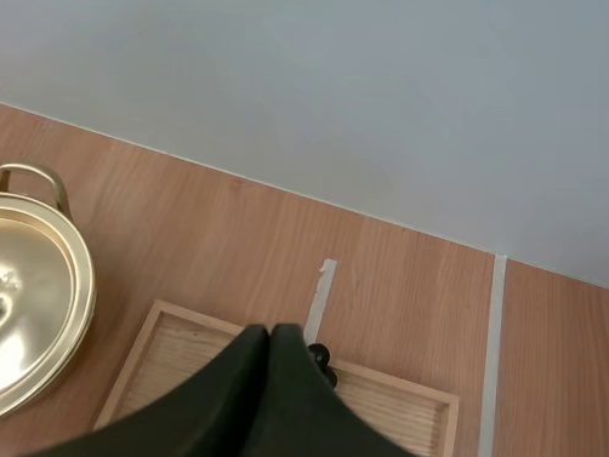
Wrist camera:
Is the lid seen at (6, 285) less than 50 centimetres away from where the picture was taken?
Yes.

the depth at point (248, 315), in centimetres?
Looks like 41.7 centimetres.

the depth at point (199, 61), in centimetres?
It's 35.0 centimetres away.

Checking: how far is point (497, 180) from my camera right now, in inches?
14.5 inches.

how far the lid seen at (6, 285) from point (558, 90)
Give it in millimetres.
It's about 389 millimetres.

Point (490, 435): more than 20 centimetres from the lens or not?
Yes.

